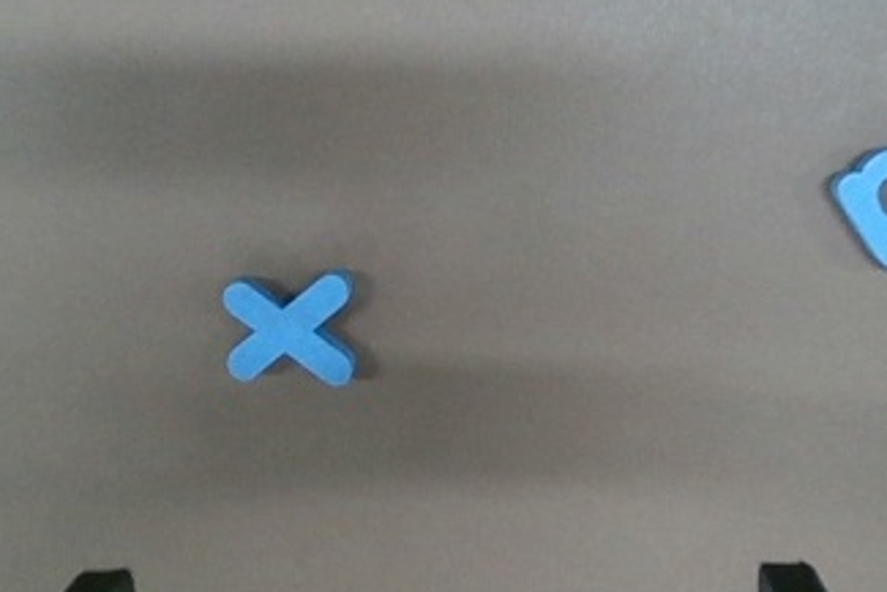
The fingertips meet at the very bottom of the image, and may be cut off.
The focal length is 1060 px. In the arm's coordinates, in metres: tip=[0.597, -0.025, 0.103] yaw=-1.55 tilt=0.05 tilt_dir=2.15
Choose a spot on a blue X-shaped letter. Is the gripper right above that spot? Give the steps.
Blue X-shaped letter: at (285, 328)
Going straight down, the gripper lands at: (491, 370)
Offset right in the image ~ -0.051 m
Offset up in the image ~ 0.013 m
Image right, in the arm's axes = (cos(yaw), sin(yaw)) = (cos(-1.55), sin(-1.55)) = (0.021, -1.000)
Image up, in the arm's axes = (-sin(yaw), cos(yaw)) = (1.000, 0.021)
Move = offset right * image right + offset up * image up = -0.051 * (0.021, -1.000) + 0.013 * (1.000, 0.021) = (0.012, 0.051) m
New position = tip + move = (0.597, -0.025) + (0.012, 0.051) = (0.609, 0.026) m
Length of the move = sqrt(0.012**2 + 0.051**2) = 0.052 m
Lined up (within 0.02 m)? 0.052 >= 0.02, so no
